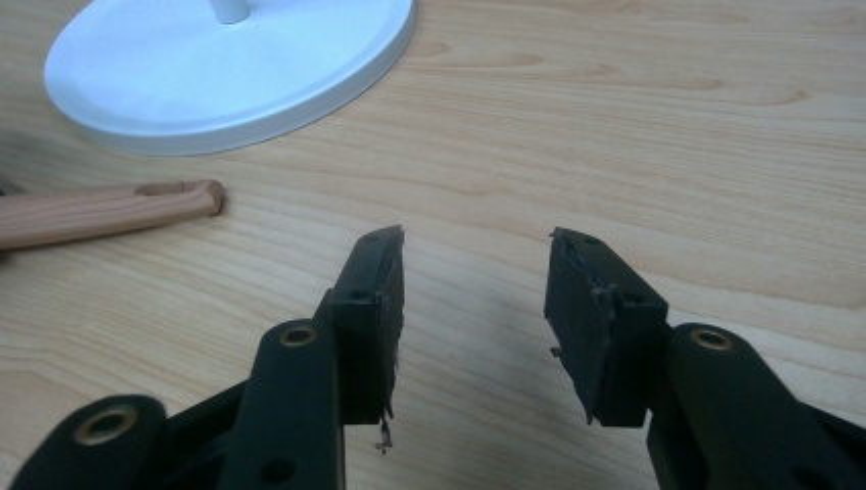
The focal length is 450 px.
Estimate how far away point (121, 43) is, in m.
0.253
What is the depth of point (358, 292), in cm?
7.8
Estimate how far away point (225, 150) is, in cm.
20.6
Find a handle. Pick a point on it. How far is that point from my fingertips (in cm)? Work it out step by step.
Where the fingertips would meet: pixel (467, 270), depth ≈ 11.2 cm
Handle: pixel (43, 219), depth ≈ 17.3 cm
Ahead = object depth − fingertip depth = 17.3 − 11.2 = 6.1 cm
Right of the fingertips ≈ -16.2 cm
Down from the fingertips ≈ -1.6 cm
Distance = √(ahead² + right² + down²) = √(6.1² + (-16.2)² + (-1.6)²) = 17.4 cm
